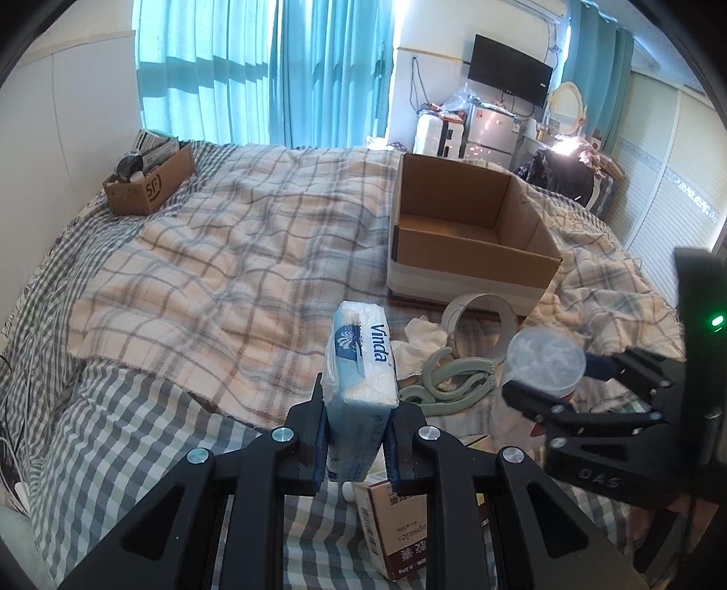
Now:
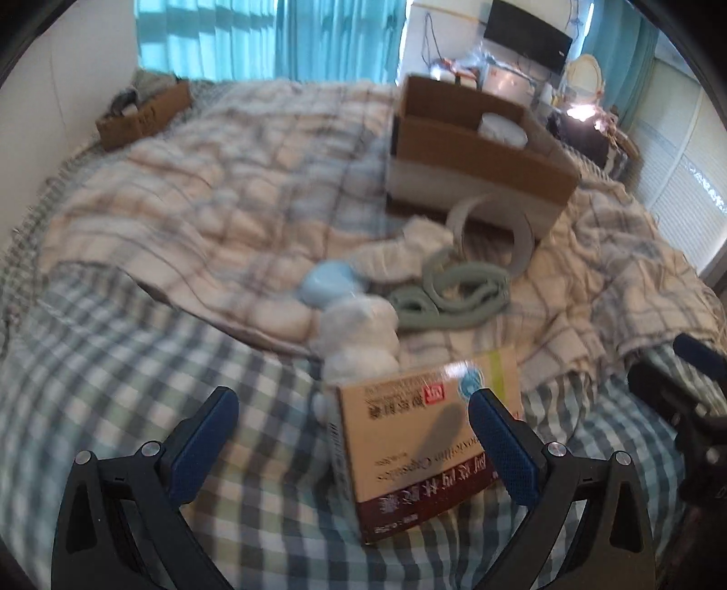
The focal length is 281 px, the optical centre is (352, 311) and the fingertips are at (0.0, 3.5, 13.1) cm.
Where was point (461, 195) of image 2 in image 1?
[454, 292]
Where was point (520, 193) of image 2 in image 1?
[506, 283]
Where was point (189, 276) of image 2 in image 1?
[227, 380]
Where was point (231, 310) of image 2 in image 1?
[267, 410]
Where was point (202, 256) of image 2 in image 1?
[232, 357]
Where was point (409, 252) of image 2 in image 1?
[411, 354]
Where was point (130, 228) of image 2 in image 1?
[163, 330]
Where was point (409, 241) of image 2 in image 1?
[410, 344]
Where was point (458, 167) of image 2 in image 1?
[451, 269]
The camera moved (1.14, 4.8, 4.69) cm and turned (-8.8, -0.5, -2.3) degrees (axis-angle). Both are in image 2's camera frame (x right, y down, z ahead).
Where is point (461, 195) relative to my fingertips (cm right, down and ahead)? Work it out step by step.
Match in image 1: (454, 292)
Lens distortion: too large to triangulate
Depth ~ 23.4 cm
Right of the camera ~ 10.3 cm
Down from the camera ~ -10.9 cm
From the fingertips = (right, down, depth) - fingertips = (10.3, -10.9, 23.4) - (0.0, 3.5, 13.1) = (10.3, -14.4, 10.3) cm
Between the fingers? no
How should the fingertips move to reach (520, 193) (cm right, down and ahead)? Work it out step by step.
Match in image 1: (506, 283)
Lens distortion: too large to triangulate
Depth ~ 20.9 cm
Right of the camera ~ 15.5 cm
Down from the camera ~ -10.9 cm
From the fingertips = (right, down, depth) - fingertips = (15.5, -10.9, 20.9) - (0.0, 3.5, 13.1) = (15.5, -14.4, 7.8) cm
Between the fingers? no
